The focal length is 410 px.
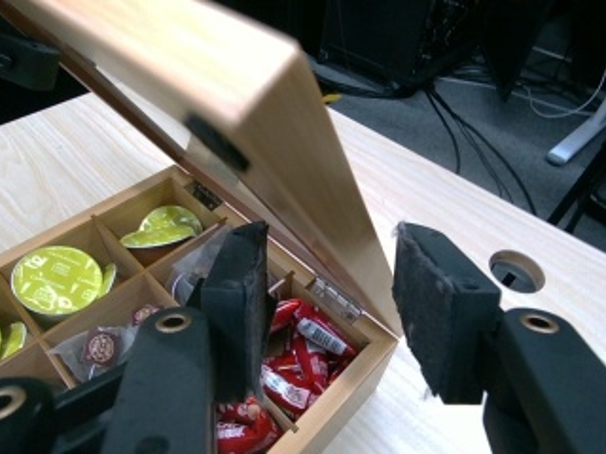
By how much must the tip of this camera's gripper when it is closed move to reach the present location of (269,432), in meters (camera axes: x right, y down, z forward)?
(-0.024, 0.100, 0.100)

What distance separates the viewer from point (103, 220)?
30.5 centimetres

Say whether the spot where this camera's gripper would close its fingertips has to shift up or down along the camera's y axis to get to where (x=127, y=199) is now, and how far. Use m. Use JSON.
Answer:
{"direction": "up", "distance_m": 0.028}

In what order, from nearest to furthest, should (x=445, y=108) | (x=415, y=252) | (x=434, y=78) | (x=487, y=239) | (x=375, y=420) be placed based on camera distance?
(x=415, y=252), (x=375, y=420), (x=487, y=239), (x=445, y=108), (x=434, y=78)

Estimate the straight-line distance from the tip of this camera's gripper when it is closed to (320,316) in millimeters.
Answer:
157

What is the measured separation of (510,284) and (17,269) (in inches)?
15.42

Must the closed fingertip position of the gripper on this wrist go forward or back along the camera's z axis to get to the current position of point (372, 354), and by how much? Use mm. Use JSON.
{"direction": "forward", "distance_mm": 127}

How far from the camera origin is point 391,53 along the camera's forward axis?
1674mm

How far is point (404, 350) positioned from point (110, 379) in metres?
0.29

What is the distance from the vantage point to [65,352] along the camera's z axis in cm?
22.9

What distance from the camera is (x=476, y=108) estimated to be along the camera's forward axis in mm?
1777

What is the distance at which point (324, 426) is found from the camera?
0.21 m

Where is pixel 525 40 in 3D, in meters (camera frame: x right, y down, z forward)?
(0.787, -0.661, 1.458)

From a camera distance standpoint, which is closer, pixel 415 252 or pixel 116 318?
pixel 415 252

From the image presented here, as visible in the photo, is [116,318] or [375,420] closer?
[116,318]

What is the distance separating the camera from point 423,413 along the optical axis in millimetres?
291

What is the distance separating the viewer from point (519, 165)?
1.52 metres

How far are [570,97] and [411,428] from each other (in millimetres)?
2091

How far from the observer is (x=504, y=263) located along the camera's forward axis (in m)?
0.40

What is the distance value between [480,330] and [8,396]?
0.238 ft

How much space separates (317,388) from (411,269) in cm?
17.5

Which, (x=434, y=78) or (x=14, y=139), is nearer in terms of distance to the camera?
(x=14, y=139)

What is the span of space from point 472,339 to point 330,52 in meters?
1.91

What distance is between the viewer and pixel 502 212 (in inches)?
17.23

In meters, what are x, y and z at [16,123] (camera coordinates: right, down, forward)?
(-0.353, -0.127, 0.497)

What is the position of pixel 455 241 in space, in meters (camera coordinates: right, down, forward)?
(0.149, 0.014, 0.405)

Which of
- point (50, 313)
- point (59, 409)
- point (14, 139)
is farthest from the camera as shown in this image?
point (14, 139)
